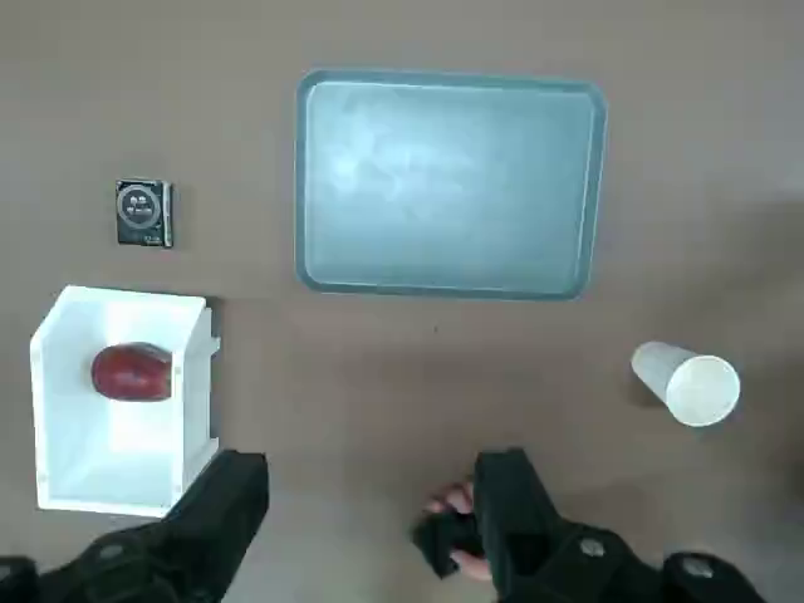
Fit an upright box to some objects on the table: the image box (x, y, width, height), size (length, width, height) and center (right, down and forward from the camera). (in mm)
white cup: [632, 342, 108, 85]; [72, 64, 130]; [301, 80, 540] mm
small black box: [116, 180, 57, 67]; [72, 58, 24]; [-291, -101, 558] mm

